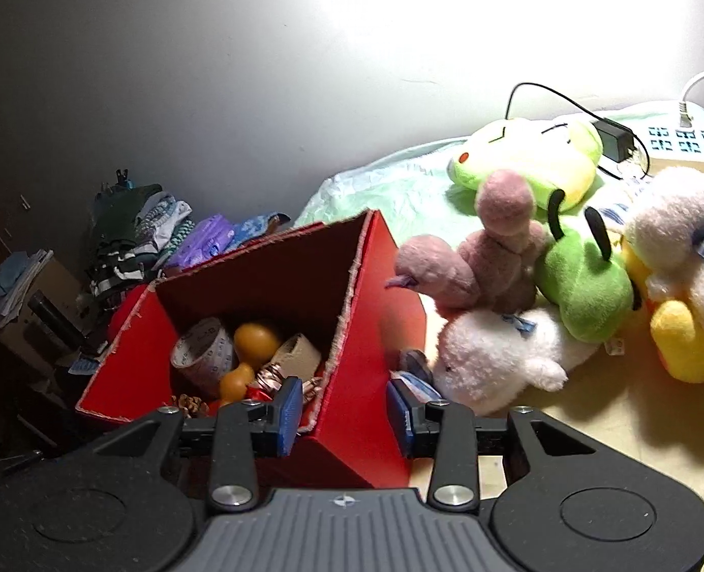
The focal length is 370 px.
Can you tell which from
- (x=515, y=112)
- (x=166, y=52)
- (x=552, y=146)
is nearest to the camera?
(x=552, y=146)

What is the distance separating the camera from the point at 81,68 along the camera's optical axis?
73.3 centimetres

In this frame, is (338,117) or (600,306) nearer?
(600,306)

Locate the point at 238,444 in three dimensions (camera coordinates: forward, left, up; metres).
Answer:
(0.077, 0.025, -0.036)

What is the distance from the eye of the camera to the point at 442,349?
264mm

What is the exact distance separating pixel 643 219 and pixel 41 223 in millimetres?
2085

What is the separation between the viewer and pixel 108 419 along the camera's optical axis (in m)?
0.263

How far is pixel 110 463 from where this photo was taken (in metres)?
0.058

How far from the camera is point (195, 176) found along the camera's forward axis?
0.918m

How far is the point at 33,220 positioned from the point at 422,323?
199.0cm

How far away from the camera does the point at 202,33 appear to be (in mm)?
627

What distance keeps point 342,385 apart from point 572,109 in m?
0.647

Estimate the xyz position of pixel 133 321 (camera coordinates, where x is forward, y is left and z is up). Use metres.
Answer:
(0.389, 0.254, -0.040)

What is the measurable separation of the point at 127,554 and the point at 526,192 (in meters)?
0.243

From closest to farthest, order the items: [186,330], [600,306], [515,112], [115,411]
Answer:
[600,306] < [115,411] < [186,330] < [515,112]

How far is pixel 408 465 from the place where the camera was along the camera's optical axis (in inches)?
9.90

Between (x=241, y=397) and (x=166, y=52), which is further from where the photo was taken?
(x=166, y=52)

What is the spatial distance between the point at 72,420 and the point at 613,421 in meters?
1.557

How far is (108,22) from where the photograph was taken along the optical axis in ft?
2.044

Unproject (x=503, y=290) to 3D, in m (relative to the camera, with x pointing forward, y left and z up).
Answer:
(0.269, -0.114, -0.003)

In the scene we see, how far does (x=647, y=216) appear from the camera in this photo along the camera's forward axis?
178mm

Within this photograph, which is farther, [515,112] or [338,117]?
[338,117]

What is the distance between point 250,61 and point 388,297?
2.113 ft
